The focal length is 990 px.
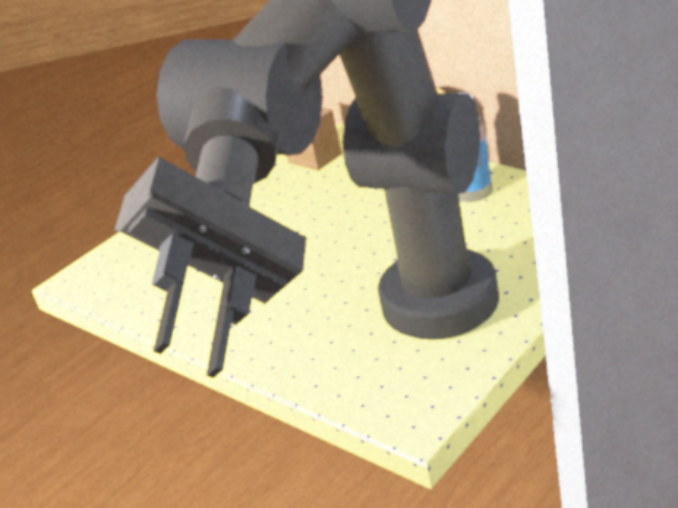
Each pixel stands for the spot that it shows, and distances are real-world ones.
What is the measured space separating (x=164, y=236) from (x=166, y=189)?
0.033 meters

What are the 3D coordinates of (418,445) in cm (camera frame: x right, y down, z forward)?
(6.8, 16.5, 86.3)

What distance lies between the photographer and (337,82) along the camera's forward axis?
1.374 metres

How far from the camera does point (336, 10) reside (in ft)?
2.480

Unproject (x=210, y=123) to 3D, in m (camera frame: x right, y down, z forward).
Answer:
(-0.095, -0.097, 0.734)

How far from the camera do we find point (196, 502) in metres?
1.986

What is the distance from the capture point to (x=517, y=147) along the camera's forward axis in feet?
3.937

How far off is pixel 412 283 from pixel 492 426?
1.100 metres

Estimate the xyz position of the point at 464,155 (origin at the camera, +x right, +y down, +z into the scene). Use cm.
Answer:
(11.5, -9.0, 90.2)

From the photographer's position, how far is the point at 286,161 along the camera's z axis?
4.437 feet

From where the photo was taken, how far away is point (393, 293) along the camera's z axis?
994 mm

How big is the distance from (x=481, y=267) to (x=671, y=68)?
380mm

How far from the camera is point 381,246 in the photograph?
44.59 inches

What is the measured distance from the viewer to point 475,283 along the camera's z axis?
3.220 feet

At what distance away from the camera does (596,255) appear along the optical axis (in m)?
0.632
